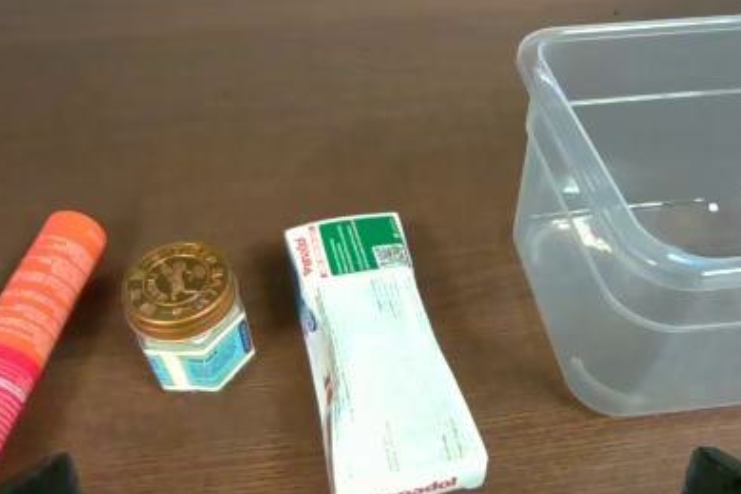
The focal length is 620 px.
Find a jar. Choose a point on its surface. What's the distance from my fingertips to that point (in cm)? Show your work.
Where the fingertips would meet: at (382, 485), depth ≈ 9.5 cm
Jar: at (185, 312), depth ≈ 21.5 cm
Forward = object depth − fingertip depth = 21.5 − 9.5 = 12.0 cm
Right of the fingertips ≈ -7.0 cm
Down from the fingertips ≈ -1.8 cm
Straight-line distance = √(forward² + right² + down²) = √(12.0² + (-7.0)² + (-1.8)²) = 14.0 cm
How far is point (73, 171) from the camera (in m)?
0.342
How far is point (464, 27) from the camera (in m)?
0.452
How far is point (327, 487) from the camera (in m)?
0.226
